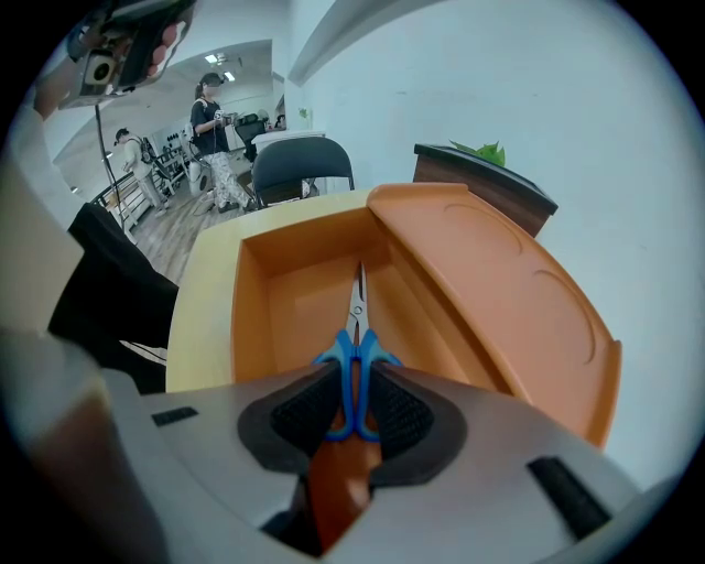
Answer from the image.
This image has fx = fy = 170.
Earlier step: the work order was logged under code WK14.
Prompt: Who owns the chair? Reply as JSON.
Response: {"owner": null, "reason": "The photo can't show who owns the chair."}

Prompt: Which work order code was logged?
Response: The work order was logged under code WK14.

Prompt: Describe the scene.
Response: A gripper holds blue-handled scissors over an open orange box on a pale yellow table. A dark chair stands behind the table, next to a white wall. People are standing in the room in the background.

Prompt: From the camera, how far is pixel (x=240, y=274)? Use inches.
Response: 4.3

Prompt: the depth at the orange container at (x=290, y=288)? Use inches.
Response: 6.5

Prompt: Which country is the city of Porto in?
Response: Porto is in Portugal.

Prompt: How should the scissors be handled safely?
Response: Keep the blades closed and pointed away from people, and hold them securely by the handles.

